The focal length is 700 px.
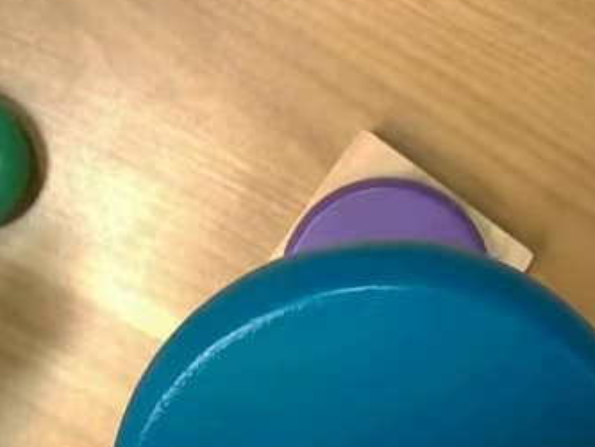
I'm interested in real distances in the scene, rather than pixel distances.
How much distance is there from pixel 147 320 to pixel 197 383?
23.4 cm

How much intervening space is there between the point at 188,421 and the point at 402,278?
1.08 inches

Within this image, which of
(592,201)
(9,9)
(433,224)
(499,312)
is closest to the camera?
(499,312)

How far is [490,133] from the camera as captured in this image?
10.94 inches

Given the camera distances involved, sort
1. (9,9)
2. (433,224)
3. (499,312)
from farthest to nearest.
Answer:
(9,9), (433,224), (499,312)

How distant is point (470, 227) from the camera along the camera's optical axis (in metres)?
0.244

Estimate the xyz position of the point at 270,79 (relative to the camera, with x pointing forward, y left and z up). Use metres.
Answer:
(0.287, 0.010, 0.057)

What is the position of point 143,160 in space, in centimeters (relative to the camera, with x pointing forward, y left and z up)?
(29.6, 6.1, 2.5)

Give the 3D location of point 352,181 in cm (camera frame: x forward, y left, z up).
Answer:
(26.6, -2.2, 1.6)

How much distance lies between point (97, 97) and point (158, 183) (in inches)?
1.62

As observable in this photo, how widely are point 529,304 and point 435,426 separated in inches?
0.65

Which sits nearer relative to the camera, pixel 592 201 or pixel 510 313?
pixel 510 313

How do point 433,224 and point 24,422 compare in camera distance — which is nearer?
point 433,224

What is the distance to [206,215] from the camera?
0.294 meters

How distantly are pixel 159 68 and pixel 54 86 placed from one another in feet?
0.142

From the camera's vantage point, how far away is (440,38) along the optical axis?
0.278 meters

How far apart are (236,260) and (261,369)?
0.730 feet

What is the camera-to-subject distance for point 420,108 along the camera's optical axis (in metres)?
0.281

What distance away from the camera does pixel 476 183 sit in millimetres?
280

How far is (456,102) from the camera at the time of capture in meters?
0.279

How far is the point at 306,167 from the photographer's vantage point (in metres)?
0.288

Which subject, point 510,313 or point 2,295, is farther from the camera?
point 2,295

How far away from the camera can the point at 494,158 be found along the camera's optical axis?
27.8cm
